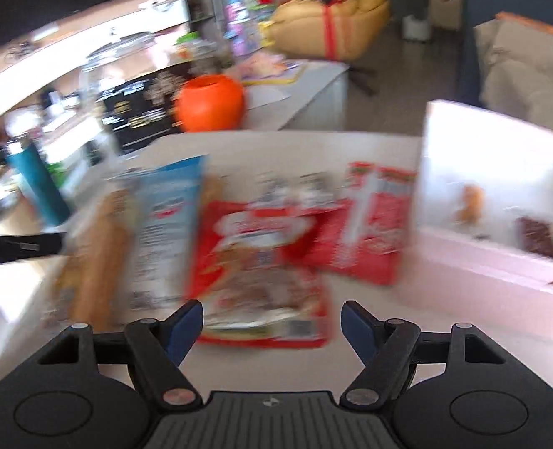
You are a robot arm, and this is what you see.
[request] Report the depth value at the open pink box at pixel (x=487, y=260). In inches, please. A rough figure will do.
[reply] About 5 in.
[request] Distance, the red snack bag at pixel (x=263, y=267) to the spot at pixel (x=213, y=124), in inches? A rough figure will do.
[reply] Best guess: 18 in.
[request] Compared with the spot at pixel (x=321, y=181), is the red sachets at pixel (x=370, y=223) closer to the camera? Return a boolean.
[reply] True
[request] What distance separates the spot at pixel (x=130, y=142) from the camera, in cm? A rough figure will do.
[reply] 66 cm, roughly.
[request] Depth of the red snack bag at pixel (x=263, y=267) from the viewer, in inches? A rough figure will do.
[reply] Depth: 8 in.
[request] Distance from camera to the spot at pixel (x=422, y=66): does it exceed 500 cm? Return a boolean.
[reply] False
